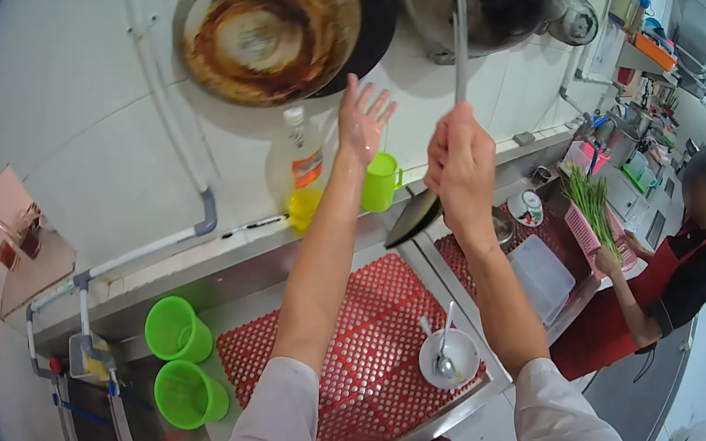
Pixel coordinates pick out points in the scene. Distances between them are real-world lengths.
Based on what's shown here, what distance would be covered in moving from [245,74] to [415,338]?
0.686 m

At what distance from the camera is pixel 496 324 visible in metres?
0.283

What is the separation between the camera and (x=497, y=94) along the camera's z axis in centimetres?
72.9

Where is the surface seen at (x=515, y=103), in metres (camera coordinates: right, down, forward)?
(0.554, -0.406, 0.784)

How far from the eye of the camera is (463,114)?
0.686ft

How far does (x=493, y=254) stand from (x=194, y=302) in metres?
0.775

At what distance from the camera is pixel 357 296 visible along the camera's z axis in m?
0.756

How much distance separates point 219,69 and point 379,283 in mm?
657

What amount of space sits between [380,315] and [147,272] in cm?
64.8

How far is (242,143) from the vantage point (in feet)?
1.637

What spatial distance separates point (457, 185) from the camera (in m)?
0.217

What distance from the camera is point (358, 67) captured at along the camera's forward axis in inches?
17.34

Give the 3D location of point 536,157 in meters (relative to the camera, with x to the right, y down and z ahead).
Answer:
(0.786, -0.276, 0.996)

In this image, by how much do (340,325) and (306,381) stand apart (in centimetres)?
46.9

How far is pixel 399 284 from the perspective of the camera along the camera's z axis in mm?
773

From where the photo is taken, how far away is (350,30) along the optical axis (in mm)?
297

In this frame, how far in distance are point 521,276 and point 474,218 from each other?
2.178ft

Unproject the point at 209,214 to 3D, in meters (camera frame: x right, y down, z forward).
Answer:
(-0.291, -0.012, 0.511)
